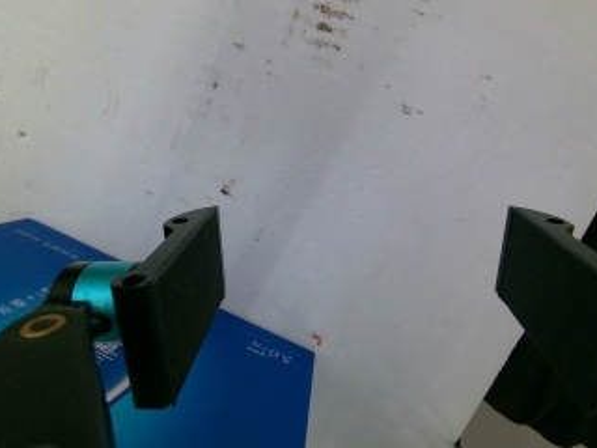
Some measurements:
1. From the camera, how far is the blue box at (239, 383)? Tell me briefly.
The depth is 25.4 cm.
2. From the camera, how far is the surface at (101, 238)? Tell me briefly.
The depth is 32.3 cm.
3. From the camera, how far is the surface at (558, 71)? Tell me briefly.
The depth is 27.1 cm.
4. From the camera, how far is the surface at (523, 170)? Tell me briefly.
The depth is 28.6 cm.
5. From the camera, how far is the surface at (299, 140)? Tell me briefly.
The depth is 29.7 cm.
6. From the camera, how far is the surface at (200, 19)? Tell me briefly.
The depth is 28.8 cm.
